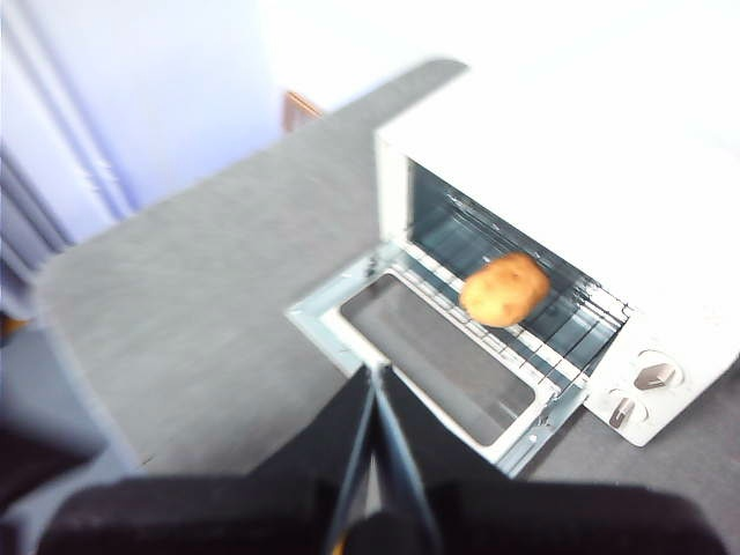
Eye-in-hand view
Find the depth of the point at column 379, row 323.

The point at column 379, row 323 sits about 62.4 cm away.

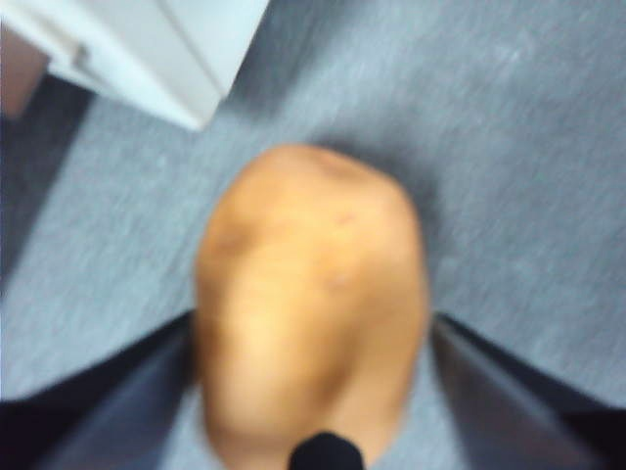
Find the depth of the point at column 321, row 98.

The point at column 321, row 98 sits about 15.9 cm away.

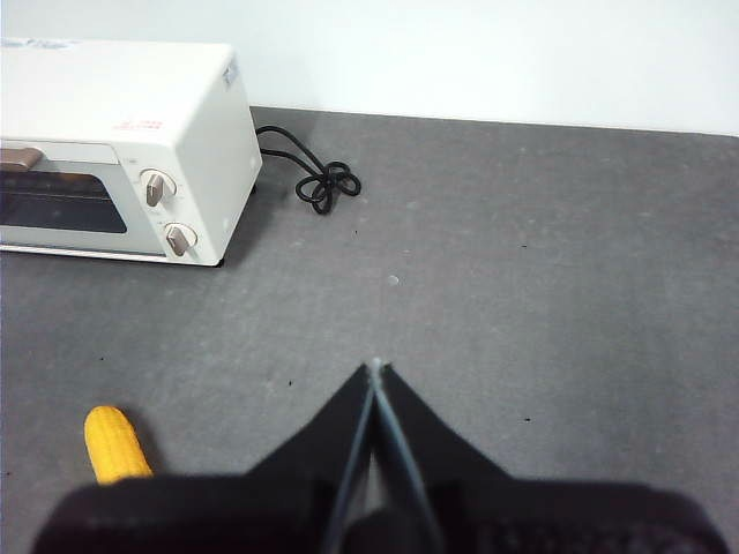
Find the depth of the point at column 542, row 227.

The point at column 542, row 227 sits about 70.3 cm away.

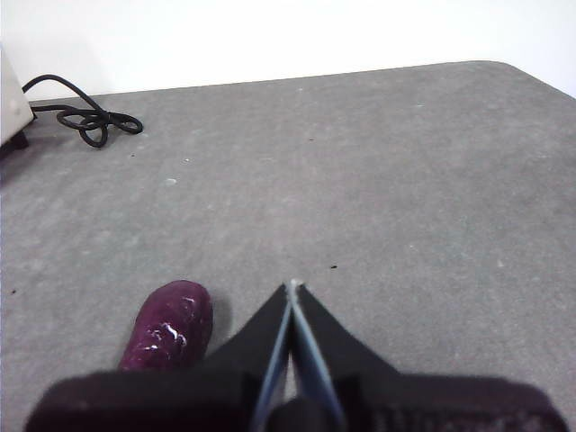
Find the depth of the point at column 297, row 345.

The point at column 297, row 345 sits about 10.9 cm away.

